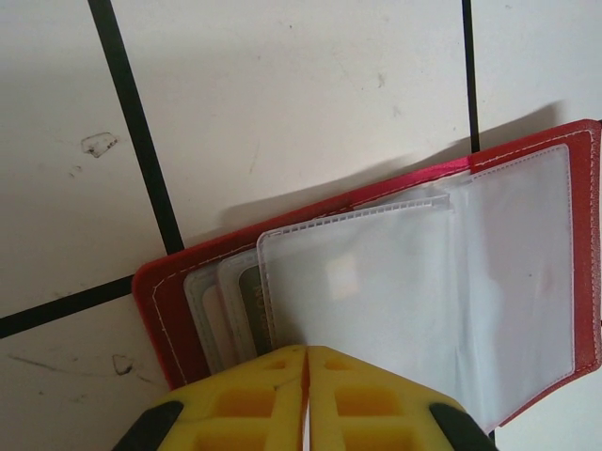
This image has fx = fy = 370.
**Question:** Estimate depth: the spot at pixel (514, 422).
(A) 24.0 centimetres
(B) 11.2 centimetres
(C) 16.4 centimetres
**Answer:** C

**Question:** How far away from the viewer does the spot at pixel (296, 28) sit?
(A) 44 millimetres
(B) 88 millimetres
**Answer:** B

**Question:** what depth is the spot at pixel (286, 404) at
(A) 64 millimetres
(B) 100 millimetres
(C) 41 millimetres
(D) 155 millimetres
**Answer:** A

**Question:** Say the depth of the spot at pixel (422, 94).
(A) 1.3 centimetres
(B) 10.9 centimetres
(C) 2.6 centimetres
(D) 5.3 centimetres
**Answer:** B

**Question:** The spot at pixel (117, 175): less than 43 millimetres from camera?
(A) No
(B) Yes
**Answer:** A

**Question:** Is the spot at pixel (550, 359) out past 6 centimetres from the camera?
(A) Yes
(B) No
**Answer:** A

